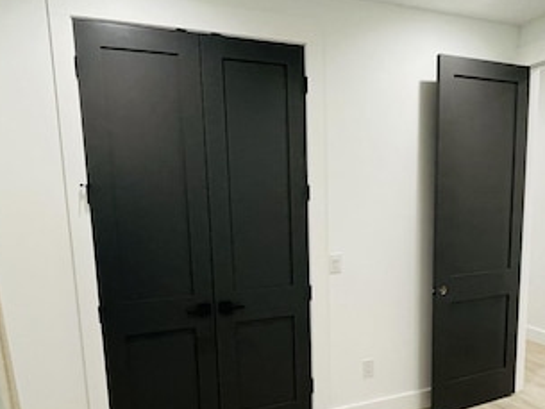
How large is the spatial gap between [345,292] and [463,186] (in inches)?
38.6

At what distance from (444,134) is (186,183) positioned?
1506mm

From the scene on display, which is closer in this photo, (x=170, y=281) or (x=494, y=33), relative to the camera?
(x=170, y=281)

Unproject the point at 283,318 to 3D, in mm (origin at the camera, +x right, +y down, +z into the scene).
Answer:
(76, 670, 2424)

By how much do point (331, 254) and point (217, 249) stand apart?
2.19 ft

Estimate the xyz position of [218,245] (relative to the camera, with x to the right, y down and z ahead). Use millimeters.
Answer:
(-262, 235, 2306)

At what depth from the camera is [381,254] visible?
8.58ft

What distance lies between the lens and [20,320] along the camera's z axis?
6.74ft

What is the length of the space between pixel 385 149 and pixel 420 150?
0.26 m

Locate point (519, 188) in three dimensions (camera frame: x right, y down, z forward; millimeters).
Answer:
(1652, -94, 2780)

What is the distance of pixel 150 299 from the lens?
2.20 m

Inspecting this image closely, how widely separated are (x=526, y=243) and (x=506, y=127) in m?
0.80

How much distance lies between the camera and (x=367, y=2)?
2603mm

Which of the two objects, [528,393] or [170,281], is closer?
[170,281]

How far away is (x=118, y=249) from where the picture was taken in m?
2.17

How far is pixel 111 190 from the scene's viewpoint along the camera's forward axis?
217 cm

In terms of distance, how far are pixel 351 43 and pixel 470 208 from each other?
121 cm

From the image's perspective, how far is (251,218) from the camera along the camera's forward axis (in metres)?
2.37

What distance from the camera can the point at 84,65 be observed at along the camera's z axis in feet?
7.11

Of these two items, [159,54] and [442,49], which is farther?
[442,49]

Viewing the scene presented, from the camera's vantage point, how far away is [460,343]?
2612 mm
